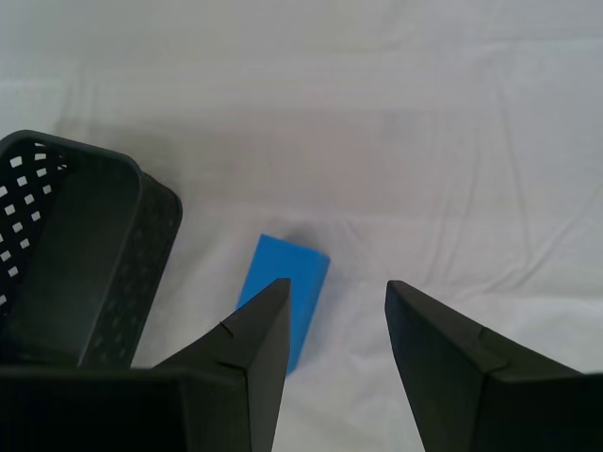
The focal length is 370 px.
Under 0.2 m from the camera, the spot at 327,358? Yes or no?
no
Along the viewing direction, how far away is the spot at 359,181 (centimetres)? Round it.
26
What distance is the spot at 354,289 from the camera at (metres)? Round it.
0.25
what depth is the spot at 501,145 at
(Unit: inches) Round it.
10
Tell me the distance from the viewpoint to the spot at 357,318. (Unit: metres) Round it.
0.25
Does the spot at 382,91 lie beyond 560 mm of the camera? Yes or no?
no
